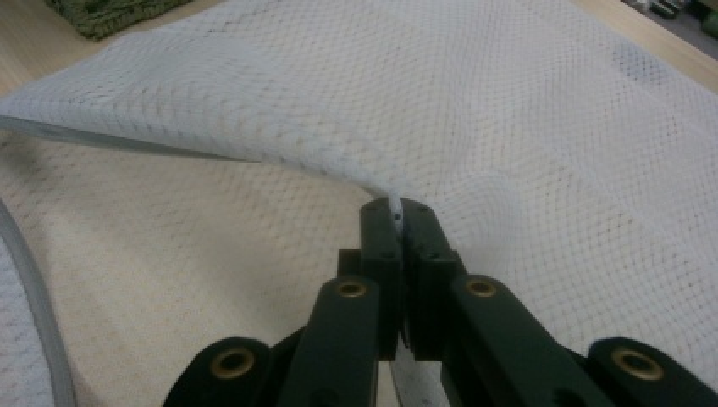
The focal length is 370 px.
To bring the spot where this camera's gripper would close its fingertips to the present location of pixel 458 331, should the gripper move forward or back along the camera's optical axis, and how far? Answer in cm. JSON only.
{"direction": "back", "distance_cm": 4.5}

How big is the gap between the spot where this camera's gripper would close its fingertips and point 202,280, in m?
0.096

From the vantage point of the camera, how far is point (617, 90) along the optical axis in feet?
0.880

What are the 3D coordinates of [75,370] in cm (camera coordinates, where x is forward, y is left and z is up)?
(13.9, 10.8, -6.3)

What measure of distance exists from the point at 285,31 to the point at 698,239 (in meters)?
0.283

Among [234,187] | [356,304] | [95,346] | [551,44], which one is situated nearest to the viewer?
[356,304]

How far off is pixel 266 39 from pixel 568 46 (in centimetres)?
22.9

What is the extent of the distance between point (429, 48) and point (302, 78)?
3.67 inches

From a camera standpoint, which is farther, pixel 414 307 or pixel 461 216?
pixel 461 216

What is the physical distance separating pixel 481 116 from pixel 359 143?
142 mm

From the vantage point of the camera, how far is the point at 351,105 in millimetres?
224

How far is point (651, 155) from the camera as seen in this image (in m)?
0.243

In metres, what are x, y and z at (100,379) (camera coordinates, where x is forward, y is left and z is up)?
(0.139, 0.098, -0.067)

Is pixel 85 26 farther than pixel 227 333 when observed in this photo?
Yes

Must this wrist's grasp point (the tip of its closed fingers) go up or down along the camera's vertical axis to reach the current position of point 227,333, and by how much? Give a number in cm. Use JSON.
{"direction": "down", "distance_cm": 4.6}

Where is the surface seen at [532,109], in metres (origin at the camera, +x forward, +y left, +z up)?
(0.245, -0.117, 0.064)

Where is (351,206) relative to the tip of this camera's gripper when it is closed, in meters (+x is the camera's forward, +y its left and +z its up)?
(0.080, 0.012, 0.007)

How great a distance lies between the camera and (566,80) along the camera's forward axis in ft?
0.868

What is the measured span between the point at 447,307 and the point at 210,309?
4.69 inches

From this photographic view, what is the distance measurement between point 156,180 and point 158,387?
9.5 centimetres

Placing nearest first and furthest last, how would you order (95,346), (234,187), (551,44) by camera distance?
(95,346), (234,187), (551,44)

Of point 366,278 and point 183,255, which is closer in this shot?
point 366,278

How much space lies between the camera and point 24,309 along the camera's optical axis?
0.141 m

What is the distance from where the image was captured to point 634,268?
19.7 cm

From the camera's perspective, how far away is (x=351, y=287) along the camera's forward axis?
7.3 centimetres

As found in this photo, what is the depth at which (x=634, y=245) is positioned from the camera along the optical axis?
204 millimetres

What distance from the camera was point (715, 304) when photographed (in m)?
0.194
